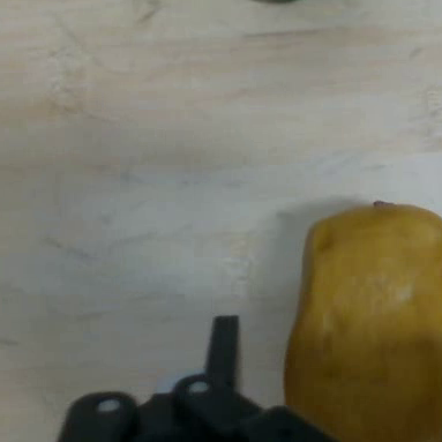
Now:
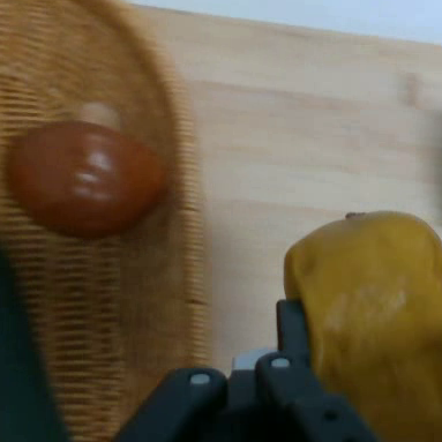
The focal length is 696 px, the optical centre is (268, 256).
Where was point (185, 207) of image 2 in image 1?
out of view
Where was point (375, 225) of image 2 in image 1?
moved
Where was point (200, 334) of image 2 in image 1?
out of view
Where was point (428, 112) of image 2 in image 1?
out of view
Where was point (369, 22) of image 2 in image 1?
out of view
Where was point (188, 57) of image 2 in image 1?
out of view
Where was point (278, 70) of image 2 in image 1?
out of view
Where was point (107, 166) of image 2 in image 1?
out of view
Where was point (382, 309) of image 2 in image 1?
moved
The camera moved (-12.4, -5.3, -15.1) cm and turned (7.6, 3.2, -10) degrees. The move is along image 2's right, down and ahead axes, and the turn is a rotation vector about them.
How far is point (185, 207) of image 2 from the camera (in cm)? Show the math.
Same point in image 1: out of view, so can't triangulate
Depth ≈ 32.7 cm
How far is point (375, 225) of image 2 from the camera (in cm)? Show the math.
Same point in image 1: it moved, so can't triangulate
Depth ≈ 19.7 cm
